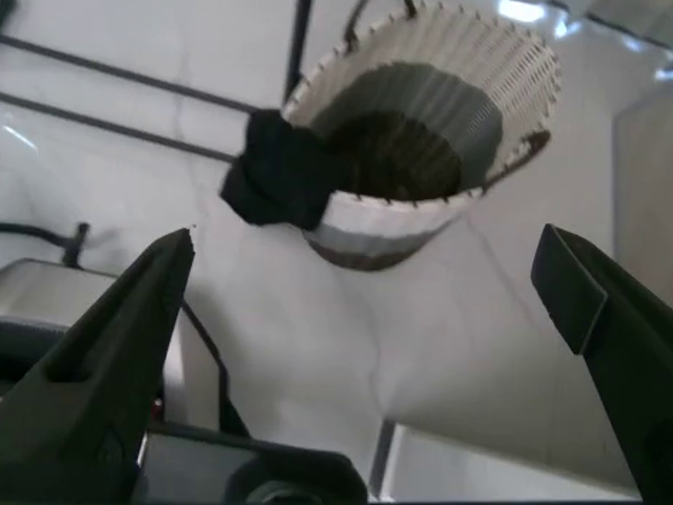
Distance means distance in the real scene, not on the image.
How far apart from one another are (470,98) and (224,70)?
607 mm

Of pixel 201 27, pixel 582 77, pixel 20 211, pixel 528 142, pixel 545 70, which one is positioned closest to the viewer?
pixel 528 142

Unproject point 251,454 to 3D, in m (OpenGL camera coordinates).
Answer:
(-0.085, -0.200, -0.453)

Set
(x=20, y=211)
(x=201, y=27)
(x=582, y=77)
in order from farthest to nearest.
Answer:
(x=582, y=77)
(x=201, y=27)
(x=20, y=211)

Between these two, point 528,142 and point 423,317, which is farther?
point 423,317

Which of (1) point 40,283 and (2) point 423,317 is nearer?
(1) point 40,283

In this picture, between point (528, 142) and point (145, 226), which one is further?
point (145, 226)

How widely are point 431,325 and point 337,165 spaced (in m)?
0.577

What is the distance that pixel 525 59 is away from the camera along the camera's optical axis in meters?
0.815

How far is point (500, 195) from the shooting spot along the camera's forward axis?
1.207 meters

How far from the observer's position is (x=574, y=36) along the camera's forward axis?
140.4 cm

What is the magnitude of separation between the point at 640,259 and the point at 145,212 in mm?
1200

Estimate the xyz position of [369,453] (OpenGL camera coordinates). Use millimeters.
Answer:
(69, -428, -980)

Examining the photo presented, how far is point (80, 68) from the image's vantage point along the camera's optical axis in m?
1.064

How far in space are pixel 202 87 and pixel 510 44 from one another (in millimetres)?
706

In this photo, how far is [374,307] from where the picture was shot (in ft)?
3.497

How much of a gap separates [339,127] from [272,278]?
0.360 meters

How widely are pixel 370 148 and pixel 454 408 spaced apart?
24.87 inches

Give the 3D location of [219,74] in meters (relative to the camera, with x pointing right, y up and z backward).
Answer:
(-0.291, 0.443, -1.137)

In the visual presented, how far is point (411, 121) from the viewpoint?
1.031 m

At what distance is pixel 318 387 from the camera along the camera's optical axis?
0.996m

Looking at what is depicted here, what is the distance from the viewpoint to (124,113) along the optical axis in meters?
1.061

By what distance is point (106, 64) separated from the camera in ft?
3.523
